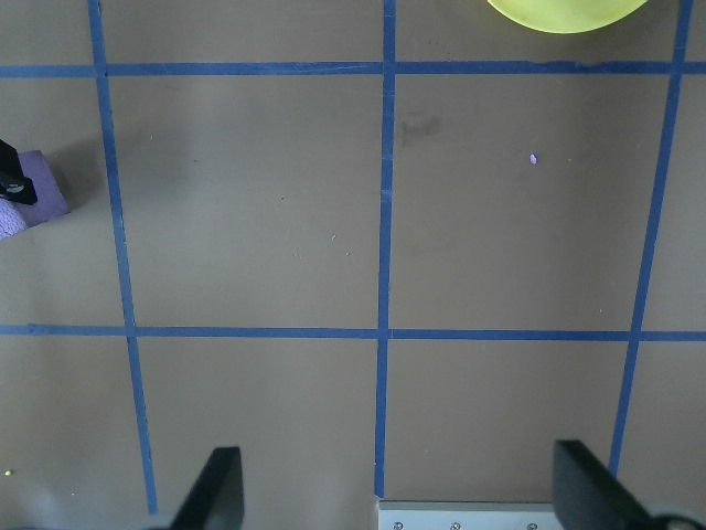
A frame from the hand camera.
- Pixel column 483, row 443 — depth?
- 51.7 cm
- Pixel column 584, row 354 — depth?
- 48.7 cm
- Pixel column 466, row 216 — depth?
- 45.5 cm
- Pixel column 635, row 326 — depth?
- 47.8 cm
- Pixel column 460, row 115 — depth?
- 43.1 cm
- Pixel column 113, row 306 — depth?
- 48.7 cm
